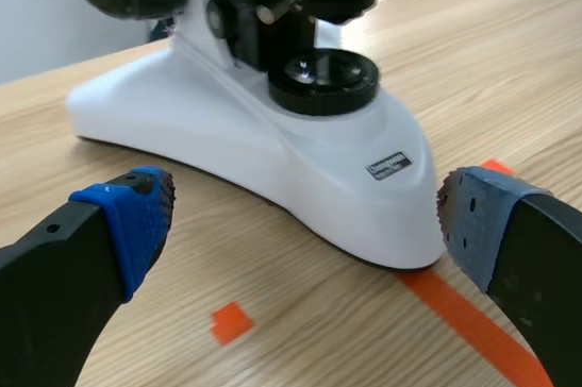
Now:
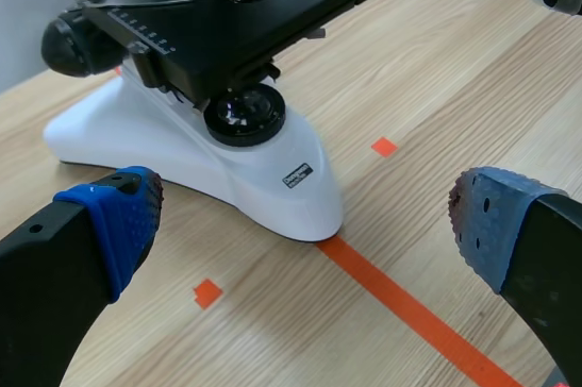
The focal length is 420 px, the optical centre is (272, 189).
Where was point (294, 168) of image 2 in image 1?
[384, 156]
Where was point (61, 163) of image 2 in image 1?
[80, 140]
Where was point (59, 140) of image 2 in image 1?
[81, 108]
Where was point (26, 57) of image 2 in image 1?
hidden
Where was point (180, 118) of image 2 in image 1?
[235, 83]
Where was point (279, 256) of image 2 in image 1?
[344, 286]
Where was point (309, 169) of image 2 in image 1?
[405, 160]
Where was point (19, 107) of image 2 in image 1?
[54, 87]
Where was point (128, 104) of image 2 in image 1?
[172, 70]
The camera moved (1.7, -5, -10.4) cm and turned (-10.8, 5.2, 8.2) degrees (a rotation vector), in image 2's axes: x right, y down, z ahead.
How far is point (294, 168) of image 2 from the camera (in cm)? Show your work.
Same point in image 1: (384, 156)
Lens distortion: small
With the camera's turn undone = (384, 156) rotated by (10.8, -5.2, -8.2) degrees = (336, 62)
Parallax in y = 62 − 168 = -106 px
Pixels from centre = 62 − 189 = -127 px
Depth = (focal length × move down − pixels from centre × move ahead) / parallax = (420 × (-5) − (-127) × (-10.4)) / (-106) = (-2100 − 1320.8) / (-106) = -3420.8 / (-106) = 32.3 cm
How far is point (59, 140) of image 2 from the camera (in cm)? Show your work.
Same point in image 1: (81, 108)
Lens distortion: small
With the camera's turn undone = (81, 108) rotated by (10.8, -5.2, -8.2) degrees = (5, 50)
Parallax in y = 50 − 140 = -90 px
Pixels from centre = 50 − 189 = -139 px
Depth = (focal length × move down − pixels from centre × move ahead) / parallax = (420 × (-5) − (-139) × (-10.4)) / (-90) = (-2100 − 1445.6) / (-90) = -3545.6 / (-90) = 39.4 cm
